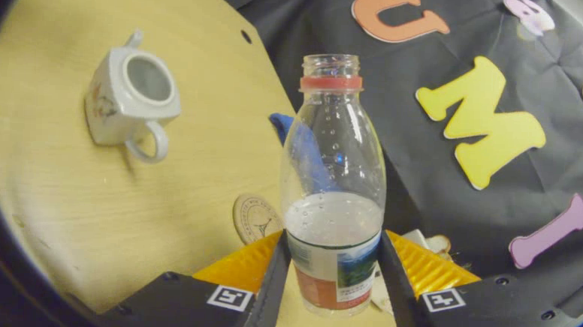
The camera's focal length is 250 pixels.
Report the depth value at the spot at x=442, y=169. In cm, please. Number only.

54.5

What is the Euclidean distance between the spot at x=370, y=256 and the spot at x=333, y=248, in cm? Number only.

2.5

camera to the spot at x=435, y=280 distance pls
In cm, please. Number only.

7.7

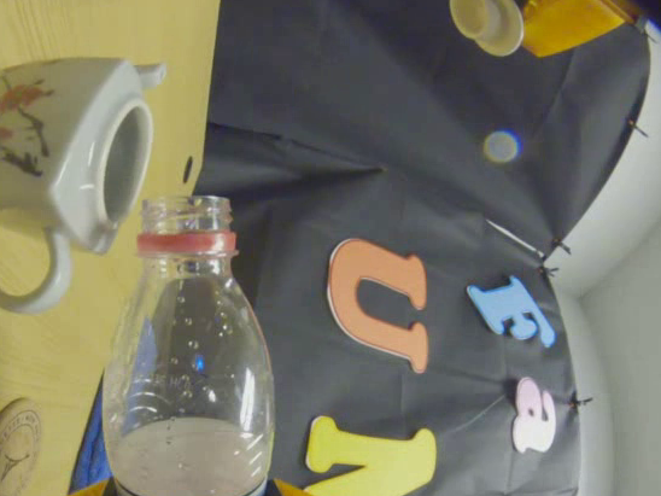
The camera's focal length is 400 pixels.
Report the depth value at the spot at x=144, y=324. In cm, please. Number only.

9.3

What is the Euclidean distance between the spot at x=420, y=273 and the spot at x=259, y=371, in cm? Number only.

100.6

camera to the spot at x=420, y=273 distance pls
In cm, please. Number only.

107.3

